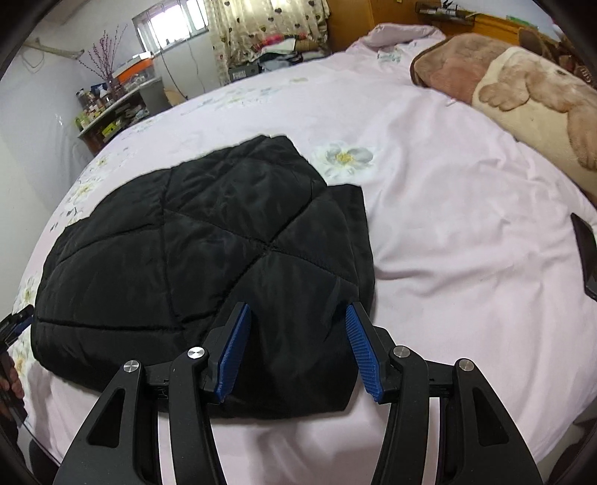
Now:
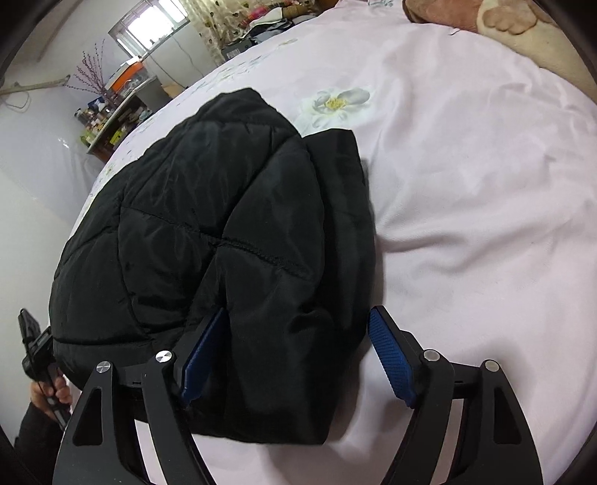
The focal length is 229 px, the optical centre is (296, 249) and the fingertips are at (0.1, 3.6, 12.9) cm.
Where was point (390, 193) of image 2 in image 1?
[384, 238]
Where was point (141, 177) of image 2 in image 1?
[188, 188]
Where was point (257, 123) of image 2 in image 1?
[299, 172]
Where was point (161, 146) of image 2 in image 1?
[206, 167]
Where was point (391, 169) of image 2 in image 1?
[386, 221]
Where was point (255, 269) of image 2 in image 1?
[299, 277]
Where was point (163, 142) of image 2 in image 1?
[206, 163]
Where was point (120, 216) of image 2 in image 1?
[164, 217]
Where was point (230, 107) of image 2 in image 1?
[274, 151]
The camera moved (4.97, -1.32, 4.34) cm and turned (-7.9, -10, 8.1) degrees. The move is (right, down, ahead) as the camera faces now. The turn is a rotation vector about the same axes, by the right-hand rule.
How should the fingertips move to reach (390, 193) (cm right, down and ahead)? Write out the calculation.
In image 1: (384, 238)
Lens distortion: small
With the camera's turn undone = (384, 238) rotated by (7.9, 10, -8.1) degrees = (431, 187)
Shift in x = 431 - 390 = 41 px
Pixels from centre = 431 - 296 = 135 px
Depth = (focal length × move right - pixels from centre × move ahead) / shift = (229 × 4.97 - 135 × 4.34) / 41 = (1138.13 - 585.9) / 41 = 552.23 / 41 = 13.5 cm
Right of the camera ≈ 6.0 cm
Down from the camera ≈ -3.6 cm
Offset = (right, down, depth) - fingertips = (6.0, -3.6, 13.5) - (0.1, 3.6, 12.9) = (5.9, -7.2, 0.6) cm
Between the fingers? no
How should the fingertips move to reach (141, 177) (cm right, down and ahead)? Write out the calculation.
In image 1: (188, 188)
Lens distortion: too large to triangulate
Depth by eye ≈ 14.2 cm
Right of the camera ≈ -12.1 cm
Down from the camera ≈ -5.6 cm
Offset = (right, down, depth) - fingertips = (-12.1, -5.6, 14.2) - (0.1, 3.6, 12.9) = (-12.2, -9.2, 1.3) cm
Between the fingers? no
